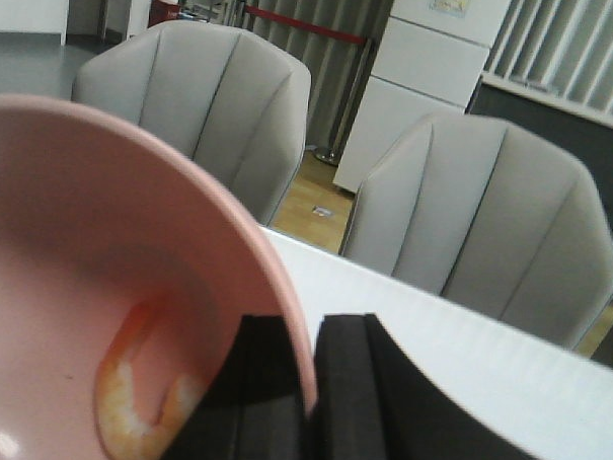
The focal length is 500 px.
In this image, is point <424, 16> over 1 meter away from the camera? yep
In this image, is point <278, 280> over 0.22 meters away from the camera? nope
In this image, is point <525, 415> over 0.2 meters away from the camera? yep
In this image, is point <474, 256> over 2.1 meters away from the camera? nope
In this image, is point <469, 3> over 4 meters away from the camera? nope
